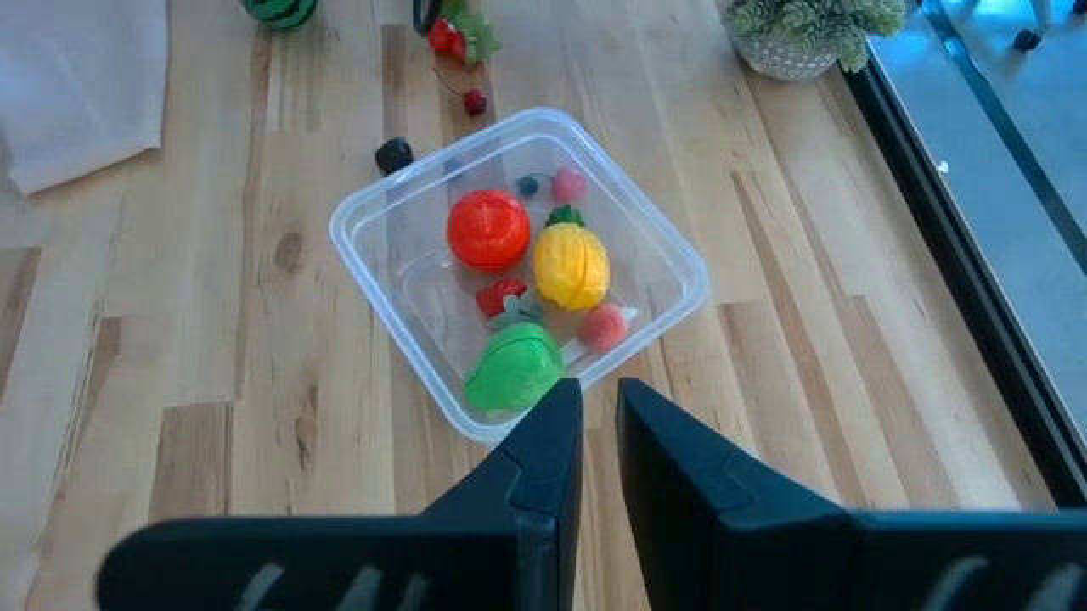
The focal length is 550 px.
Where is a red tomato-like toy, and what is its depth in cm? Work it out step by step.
Pixel: (488, 229)
Edges: (447, 231), (529, 231)
Apparent span = 529 - 447 = 82 px
Physical span ≈ 5.2 cm
Distance from the camera = focal length * physical span / apparent span = 550 * 5.2 / 82 = 34.9 cm
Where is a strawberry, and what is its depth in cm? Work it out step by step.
Pixel: (493, 294)
Edges: (480, 306), (524, 284)
Apparent span = sqrt((524 - 480)^2 + (306 - 284)^2) = 49 px
Physical span ≈ 3.2 cm
Distance from the camera = focal length * physical span / apparent span = 550 * 3.2 / 49 = 35.9 cm
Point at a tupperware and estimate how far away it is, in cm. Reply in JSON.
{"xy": [386, 226], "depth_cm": 38.6}
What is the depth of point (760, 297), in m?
0.39
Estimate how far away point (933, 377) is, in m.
0.38
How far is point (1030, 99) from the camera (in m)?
1.77
